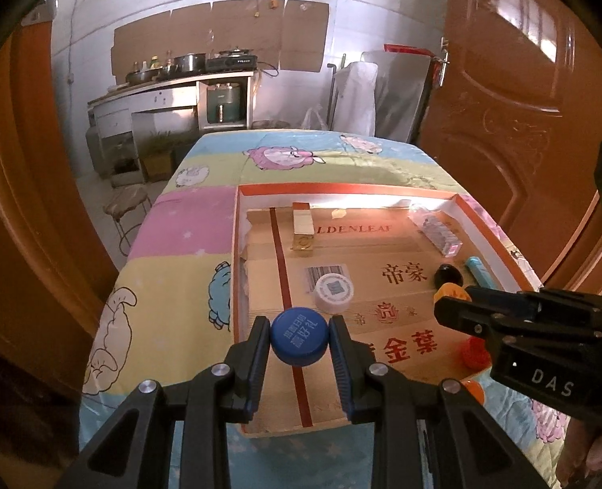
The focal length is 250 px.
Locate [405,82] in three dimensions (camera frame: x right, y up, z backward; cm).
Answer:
(62.8, 99.7, -116.2)

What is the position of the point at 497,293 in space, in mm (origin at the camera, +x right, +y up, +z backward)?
(133, -31, -124)

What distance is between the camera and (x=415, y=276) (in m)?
0.212

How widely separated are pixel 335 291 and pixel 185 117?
1792 mm

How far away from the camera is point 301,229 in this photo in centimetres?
21.8

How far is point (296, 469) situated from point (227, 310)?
0.125 meters

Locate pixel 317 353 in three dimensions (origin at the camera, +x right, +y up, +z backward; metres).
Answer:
(0.008, -0.051, -0.106)

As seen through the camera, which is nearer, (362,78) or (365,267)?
(365,267)

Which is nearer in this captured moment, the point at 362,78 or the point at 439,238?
the point at 439,238

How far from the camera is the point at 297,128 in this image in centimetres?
177.5

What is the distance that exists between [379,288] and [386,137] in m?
1.508

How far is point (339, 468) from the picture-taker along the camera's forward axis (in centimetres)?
9.9

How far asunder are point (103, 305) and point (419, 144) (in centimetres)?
125.4

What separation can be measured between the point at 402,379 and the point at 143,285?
0.673 feet

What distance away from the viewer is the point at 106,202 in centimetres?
138.9

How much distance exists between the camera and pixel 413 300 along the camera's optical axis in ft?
0.632

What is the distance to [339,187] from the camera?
27.2cm

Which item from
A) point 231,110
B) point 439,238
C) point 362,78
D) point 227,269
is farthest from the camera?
point 231,110

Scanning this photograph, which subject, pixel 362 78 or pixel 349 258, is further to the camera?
pixel 362 78

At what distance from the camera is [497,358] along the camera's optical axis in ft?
0.227

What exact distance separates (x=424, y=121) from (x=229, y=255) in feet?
3.724

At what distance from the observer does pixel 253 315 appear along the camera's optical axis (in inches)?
6.70

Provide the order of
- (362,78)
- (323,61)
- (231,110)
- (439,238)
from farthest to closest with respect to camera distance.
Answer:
(323,61), (231,110), (362,78), (439,238)
